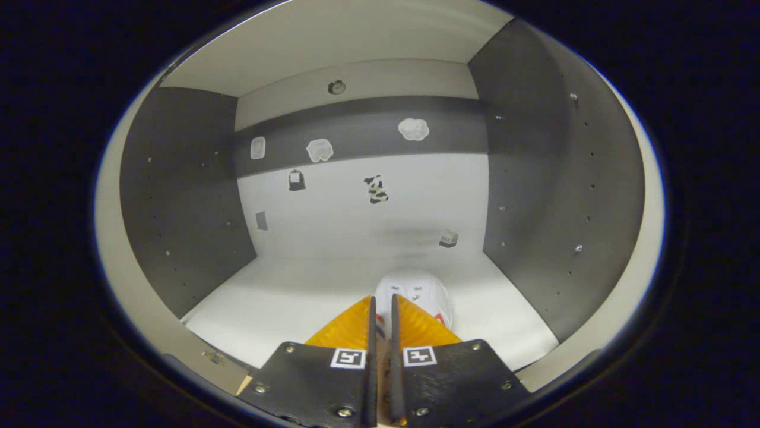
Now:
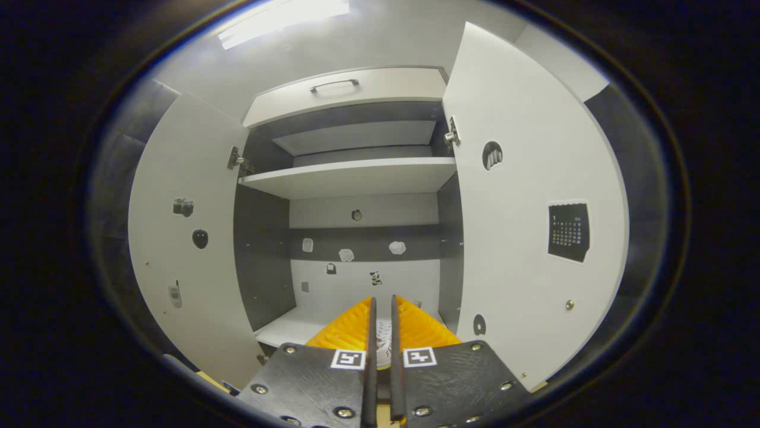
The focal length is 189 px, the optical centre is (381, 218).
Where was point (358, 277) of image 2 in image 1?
[345, 190]
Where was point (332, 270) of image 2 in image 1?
[298, 182]
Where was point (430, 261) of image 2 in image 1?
[472, 157]
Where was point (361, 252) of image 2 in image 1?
[347, 141]
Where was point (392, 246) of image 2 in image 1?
[403, 127]
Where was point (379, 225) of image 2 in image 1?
[376, 96]
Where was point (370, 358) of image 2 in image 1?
on the gripper
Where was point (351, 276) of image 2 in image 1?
[332, 191]
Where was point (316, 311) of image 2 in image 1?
[279, 261]
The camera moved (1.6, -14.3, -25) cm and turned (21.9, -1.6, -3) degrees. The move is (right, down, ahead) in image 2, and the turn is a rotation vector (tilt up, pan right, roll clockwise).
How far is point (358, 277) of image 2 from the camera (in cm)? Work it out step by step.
Same point in image 1: (345, 190)
Lens distortion: too large to triangulate
Estimated depth: about 56.2 cm
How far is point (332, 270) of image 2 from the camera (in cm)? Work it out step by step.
Same point in image 1: (298, 182)
Lens distortion: too large to triangulate
Estimated depth: about 57.1 cm
